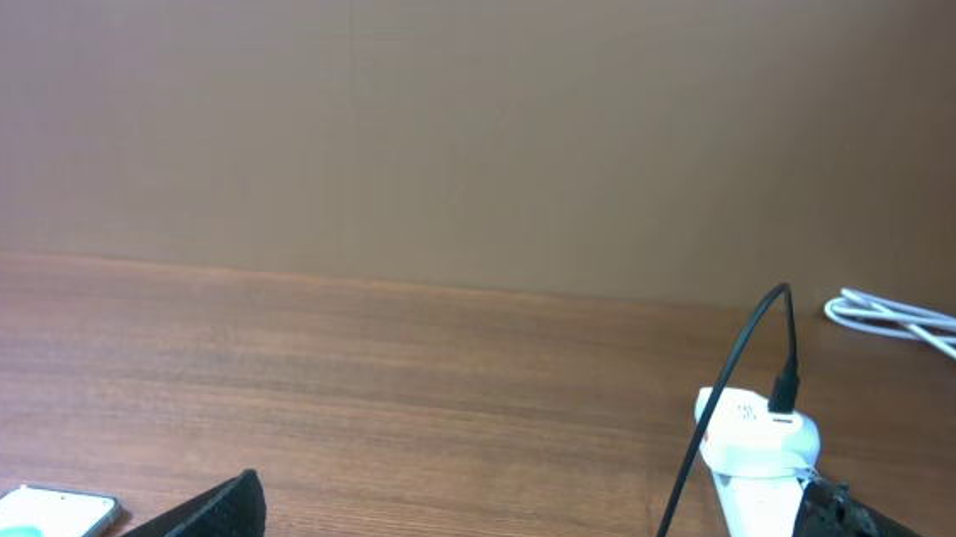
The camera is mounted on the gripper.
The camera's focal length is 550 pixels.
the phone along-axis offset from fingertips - 152 millimeters
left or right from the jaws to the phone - Left
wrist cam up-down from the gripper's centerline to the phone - Down by 164 millimeters
